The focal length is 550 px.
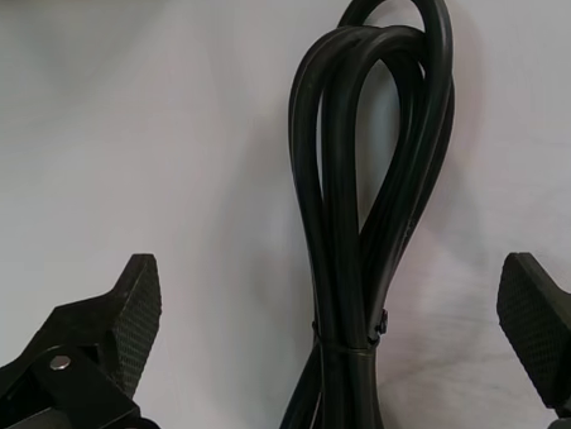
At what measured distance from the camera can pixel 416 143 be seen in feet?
0.51

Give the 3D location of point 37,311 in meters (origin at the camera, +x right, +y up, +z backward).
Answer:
(-0.110, -0.043, -0.243)

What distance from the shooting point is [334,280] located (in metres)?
0.16

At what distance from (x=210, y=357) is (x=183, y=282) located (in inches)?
1.24

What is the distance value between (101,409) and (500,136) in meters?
0.13

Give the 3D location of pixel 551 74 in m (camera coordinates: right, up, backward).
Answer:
(0.076, 0.040, -0.156)

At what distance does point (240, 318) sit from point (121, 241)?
57mm

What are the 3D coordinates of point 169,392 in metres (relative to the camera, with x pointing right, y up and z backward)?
(-0.048, -0.074, -0.226)

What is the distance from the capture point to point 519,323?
0.14m

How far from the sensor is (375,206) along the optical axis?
16.5 centimetres

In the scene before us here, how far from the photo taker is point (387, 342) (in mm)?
189

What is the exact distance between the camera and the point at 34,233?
0.23 meters

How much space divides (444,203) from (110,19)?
135 millimetres

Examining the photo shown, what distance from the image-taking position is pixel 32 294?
242 mm

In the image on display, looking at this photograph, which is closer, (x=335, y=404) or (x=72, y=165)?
(x=335, y=404)

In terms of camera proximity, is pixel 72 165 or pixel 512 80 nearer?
pixel 512 80

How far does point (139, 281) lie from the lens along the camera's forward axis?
14.2 cm

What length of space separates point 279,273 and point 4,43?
0.469 feet

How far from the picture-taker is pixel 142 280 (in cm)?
14.5

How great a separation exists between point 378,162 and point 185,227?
78mm
